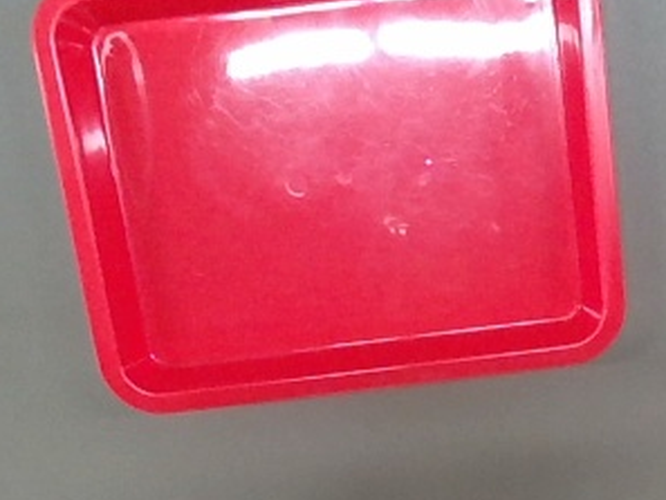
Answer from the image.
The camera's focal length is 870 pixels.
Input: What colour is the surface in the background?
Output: Grey
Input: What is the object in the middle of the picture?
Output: A red plastic tray
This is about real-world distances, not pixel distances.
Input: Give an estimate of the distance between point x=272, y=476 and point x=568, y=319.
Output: approximately 8.9 inches
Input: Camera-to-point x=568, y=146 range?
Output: approximately 21.4 inches
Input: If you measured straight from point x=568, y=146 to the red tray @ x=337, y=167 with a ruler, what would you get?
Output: approximately 5.8 inches
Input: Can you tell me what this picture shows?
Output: An empty, shiny red tray with rounded corners sits on a plain grey surface, with bright light reflecting near its top edge.
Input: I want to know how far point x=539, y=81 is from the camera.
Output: approximately 21.4 inches
